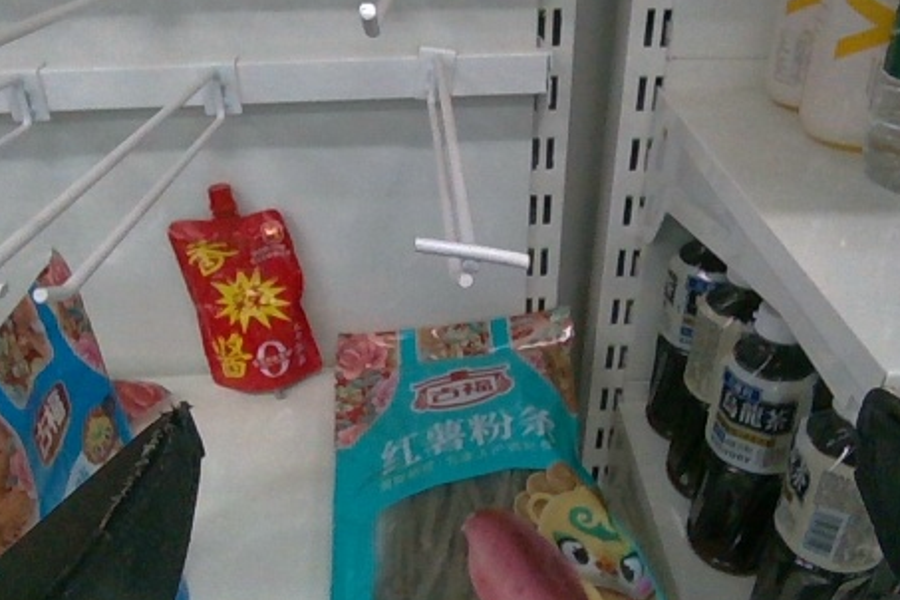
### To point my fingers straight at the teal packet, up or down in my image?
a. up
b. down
b. down

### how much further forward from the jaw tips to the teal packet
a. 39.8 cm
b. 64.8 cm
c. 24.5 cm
c. 24.5 cm

